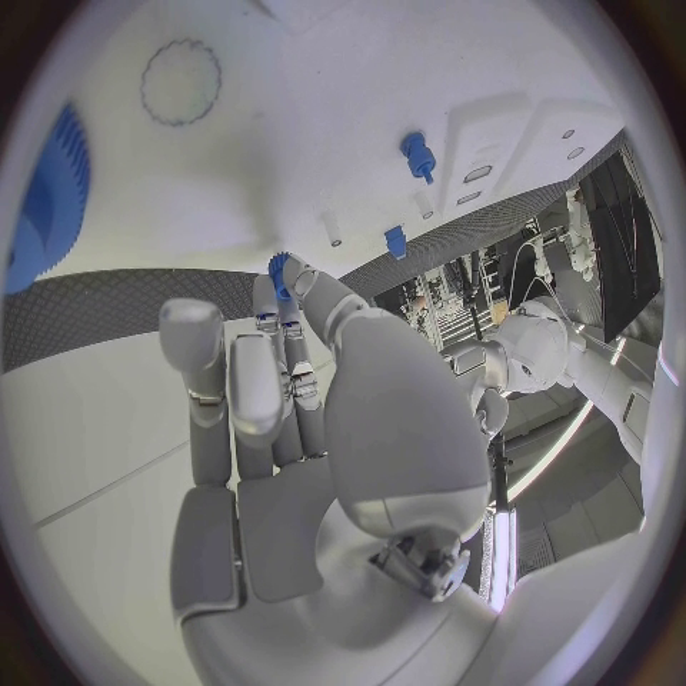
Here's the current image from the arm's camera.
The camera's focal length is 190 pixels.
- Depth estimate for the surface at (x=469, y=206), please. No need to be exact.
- 16 centimetres
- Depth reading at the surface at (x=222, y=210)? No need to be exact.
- 8 centimetres
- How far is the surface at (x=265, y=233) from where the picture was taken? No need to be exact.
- 11 centimetres
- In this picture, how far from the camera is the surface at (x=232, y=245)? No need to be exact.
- 10 centimetres
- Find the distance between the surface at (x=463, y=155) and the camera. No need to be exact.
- 8 centimetres
